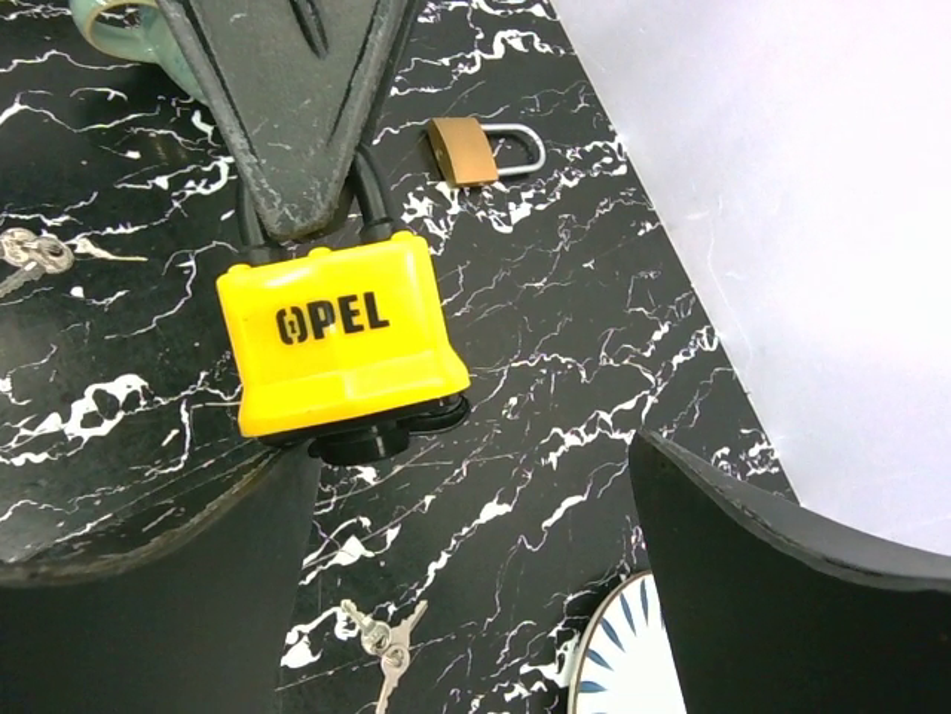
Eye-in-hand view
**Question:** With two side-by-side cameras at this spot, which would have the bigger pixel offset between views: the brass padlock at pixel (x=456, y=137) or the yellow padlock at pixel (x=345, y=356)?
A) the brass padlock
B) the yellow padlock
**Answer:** B) the yellow padlock

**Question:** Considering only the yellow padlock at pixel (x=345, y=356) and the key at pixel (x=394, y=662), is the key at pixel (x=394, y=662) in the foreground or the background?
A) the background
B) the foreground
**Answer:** A) the background

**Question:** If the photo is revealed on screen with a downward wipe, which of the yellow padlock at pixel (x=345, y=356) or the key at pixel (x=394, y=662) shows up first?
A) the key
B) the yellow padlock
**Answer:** B) the yellow padlock

